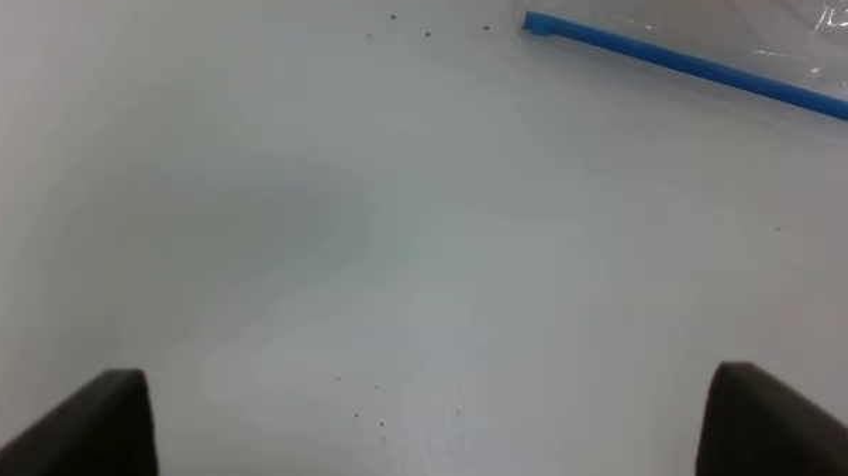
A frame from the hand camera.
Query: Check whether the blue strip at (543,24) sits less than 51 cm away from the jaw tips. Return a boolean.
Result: True
